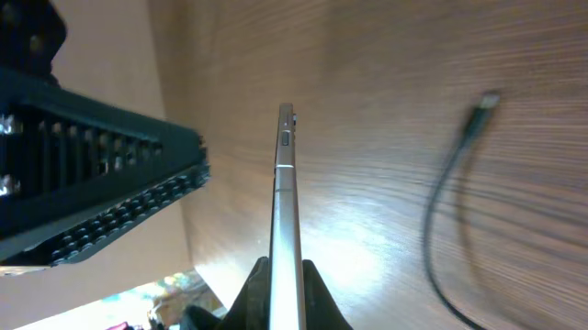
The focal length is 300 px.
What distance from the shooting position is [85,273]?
0.76 meters

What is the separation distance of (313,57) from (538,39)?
17.8 centimetres

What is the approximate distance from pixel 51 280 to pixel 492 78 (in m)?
0.95

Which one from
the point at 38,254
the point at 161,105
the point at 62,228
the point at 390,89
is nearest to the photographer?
the point at 62,228

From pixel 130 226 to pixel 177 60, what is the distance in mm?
567

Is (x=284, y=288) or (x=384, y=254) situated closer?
(x=284, y=288)

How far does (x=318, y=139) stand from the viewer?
12.06 inches

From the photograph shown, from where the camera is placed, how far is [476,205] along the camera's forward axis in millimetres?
191

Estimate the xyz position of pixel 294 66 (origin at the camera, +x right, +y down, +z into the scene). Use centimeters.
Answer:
(0.3, -10.4, 31.6)

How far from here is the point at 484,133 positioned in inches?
7.03

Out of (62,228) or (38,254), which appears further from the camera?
(38,254)

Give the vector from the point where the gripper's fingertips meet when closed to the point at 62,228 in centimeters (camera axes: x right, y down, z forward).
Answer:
(-7.7, -1.3, 0.5)

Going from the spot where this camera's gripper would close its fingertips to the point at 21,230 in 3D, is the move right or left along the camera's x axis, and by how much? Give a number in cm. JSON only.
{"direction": "left", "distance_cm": 8.2}

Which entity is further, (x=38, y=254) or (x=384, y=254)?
(x=384, y=254)

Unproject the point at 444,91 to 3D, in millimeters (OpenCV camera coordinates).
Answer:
(100, -48, 193)

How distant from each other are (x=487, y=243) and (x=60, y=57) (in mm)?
852

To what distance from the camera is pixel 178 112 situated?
2.284 ft

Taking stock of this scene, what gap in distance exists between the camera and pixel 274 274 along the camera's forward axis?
7.4 cm

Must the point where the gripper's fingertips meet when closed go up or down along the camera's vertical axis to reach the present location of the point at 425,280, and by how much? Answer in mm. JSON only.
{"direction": "down", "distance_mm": 57}

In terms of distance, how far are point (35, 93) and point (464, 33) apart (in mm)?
214

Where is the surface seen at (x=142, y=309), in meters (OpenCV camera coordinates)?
(-1.156, 1.133, 2.302)

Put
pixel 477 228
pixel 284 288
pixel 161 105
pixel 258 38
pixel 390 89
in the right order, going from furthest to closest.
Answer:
pixel 161 105 > pixel 258 38 > pixel 390 89 > pixel 477 228 > pixel 284 288

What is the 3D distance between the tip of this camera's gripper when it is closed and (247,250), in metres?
0.45

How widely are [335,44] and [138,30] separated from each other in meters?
0.68

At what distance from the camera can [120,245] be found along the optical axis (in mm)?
793

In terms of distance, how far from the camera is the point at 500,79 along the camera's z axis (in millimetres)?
167

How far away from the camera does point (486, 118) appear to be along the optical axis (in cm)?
17.6
